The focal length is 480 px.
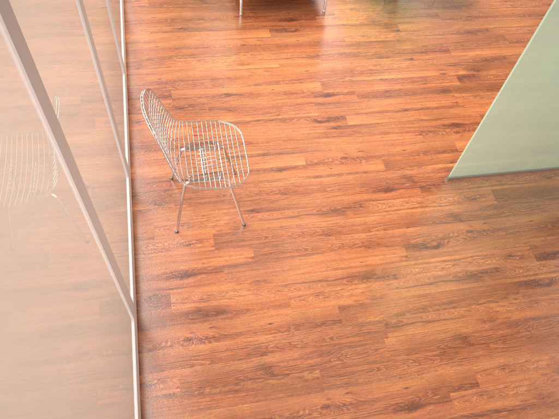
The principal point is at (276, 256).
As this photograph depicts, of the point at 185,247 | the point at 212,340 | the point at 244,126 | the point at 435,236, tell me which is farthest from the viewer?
the point at 244,126

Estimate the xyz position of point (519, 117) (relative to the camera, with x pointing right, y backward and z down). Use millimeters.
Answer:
(1566, -3092, -894)

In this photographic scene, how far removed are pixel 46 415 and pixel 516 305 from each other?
2.84 meters

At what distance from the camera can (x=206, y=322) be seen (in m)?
2.84

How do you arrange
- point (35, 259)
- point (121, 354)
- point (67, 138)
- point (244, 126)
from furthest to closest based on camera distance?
point (244, 126) > point (121, 354) > point (67, 138) > point (35, 259)

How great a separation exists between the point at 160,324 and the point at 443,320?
1719 millimetres

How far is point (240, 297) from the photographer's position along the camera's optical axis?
9.66 feet

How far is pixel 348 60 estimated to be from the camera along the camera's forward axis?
4.16m

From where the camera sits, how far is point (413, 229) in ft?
10.8

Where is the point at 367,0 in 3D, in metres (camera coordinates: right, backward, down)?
(0.88, -4.64, -2.46)

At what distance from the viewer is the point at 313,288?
3.01 meters

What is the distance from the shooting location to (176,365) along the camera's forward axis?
8.86 feet

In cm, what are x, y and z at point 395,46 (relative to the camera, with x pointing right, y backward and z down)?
(107, -432, -188)

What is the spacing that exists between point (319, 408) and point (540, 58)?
2.31 m

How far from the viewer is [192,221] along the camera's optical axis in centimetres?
320

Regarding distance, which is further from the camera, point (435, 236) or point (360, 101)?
point (360, 101)

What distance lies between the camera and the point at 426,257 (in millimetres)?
3202

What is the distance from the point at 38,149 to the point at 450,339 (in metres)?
2.47

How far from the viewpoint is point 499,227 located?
3377 mm

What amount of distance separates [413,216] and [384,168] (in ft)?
1.47

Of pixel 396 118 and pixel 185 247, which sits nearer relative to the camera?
pixel 185 247

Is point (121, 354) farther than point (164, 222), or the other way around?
point (164, 222)

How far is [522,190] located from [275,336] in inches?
86.3
